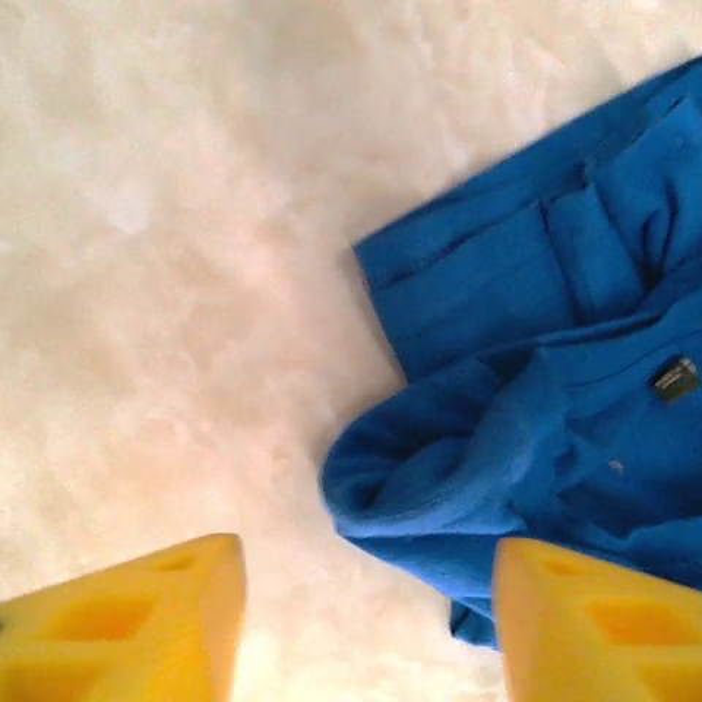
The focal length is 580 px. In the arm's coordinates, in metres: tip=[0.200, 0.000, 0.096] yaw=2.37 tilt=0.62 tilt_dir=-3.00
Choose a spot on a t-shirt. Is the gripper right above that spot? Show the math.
T-shirt: at (638, 468)
Spot straight below the gripper: (252, 476)
Offset right in the picture ≈ 0.138 m
Offset up in the picture ≈ -0.004 m
Picture right, in the arm's axes = (cos(yaw), sin(yaw)) = (cos(2.37), sin(2.37)) = (-0.717, 0.697)
Picture up, in the arm's axes = (-sin(yaw), cos(yaw)) = (-0.697, -0.717)
Move = offset right × picture right + offset up × picture up = 0.138 × (-0.717, 0.697) + (-0.004) × (-0.697, -0.717) = (-0.096, 0.099) m
New position = tip + move = (0.200, 0.000) + (-0.096, 0.099) = (0.104, 0.099) m
Distance to move = √((-0.096)² + 0.099²) = 0.138 m
Lined up (within 0.02 m)? 0.138 ≥ 0.02, so no
